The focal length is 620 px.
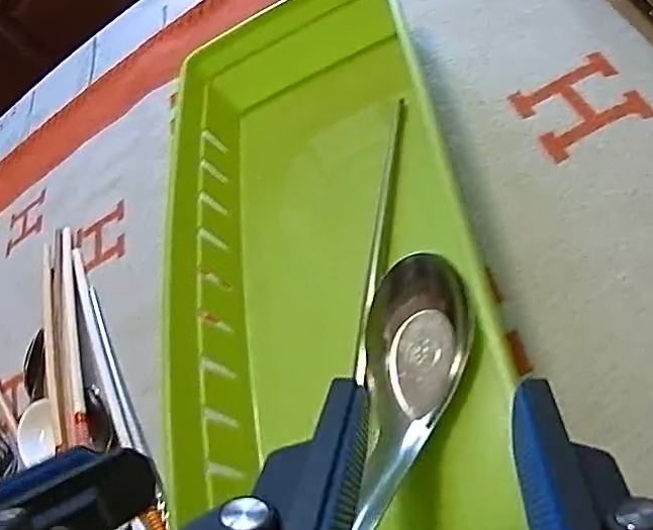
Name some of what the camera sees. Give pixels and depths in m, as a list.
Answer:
- tray (285,198): 0.285 m
- chopstick (386,198): 0.249 m
- spoon (427,339): 0.207 m

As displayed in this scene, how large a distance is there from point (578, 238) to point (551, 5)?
0.128m

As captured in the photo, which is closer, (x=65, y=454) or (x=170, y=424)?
(x=65, y=454)

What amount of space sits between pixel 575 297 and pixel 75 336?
0.248m

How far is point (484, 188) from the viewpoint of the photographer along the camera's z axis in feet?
0.761

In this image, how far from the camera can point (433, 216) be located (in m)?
0.236

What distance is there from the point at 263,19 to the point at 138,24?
0.842 ft

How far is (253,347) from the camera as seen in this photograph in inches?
9.95

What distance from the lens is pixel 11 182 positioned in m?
0.478

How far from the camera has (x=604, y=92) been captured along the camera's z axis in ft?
0.728

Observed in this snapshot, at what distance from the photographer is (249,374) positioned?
245 millimetres

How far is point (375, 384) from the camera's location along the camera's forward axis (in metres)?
0.211

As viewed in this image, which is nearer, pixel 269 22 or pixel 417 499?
pixel 417 499

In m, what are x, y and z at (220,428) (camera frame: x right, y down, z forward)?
(-0.040, 0.059, 0.217)

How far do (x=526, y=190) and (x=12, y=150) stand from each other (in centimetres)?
47.2

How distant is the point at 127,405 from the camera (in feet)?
0.915

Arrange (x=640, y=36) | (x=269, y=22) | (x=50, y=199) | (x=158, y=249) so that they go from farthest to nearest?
(x=50, y=199) → (x=158, y=249) → (x=269, y=22) → (x=640, y=36)

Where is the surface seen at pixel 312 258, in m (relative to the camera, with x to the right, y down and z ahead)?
(-0.006, -0.002, 0.258)
